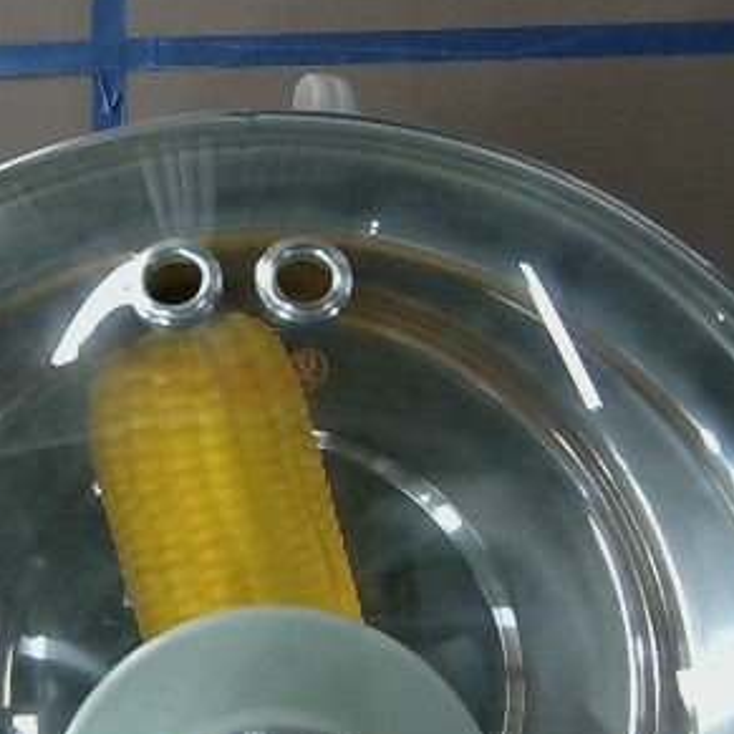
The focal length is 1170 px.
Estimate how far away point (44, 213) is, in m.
0.215
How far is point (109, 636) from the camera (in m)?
0.265
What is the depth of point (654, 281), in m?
0.204
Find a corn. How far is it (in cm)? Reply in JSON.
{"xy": [218, 505], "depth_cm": 24.5}
